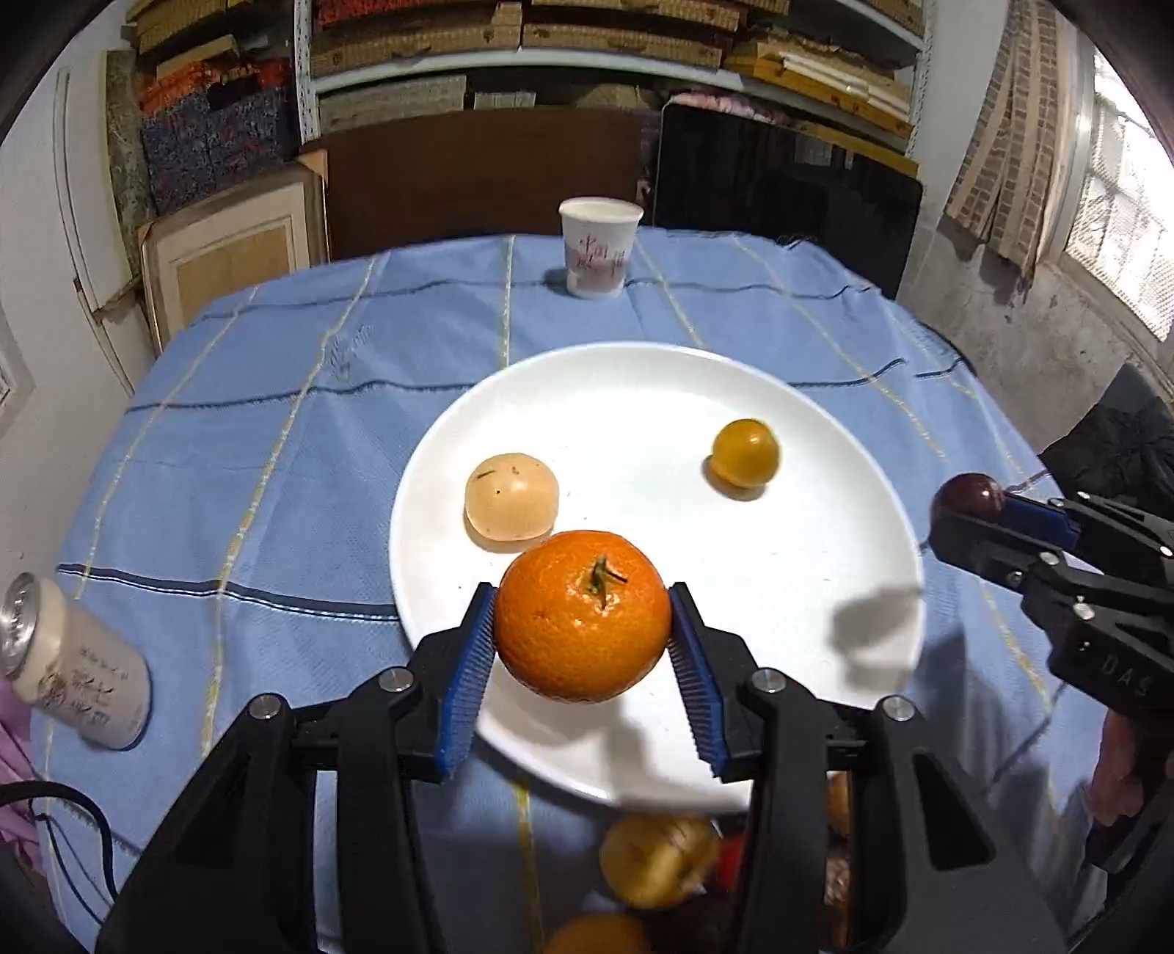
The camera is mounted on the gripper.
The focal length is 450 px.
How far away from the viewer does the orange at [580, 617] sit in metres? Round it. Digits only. 0.10
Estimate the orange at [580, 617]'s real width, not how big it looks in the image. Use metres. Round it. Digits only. 0.04
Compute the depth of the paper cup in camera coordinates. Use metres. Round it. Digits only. 0.33
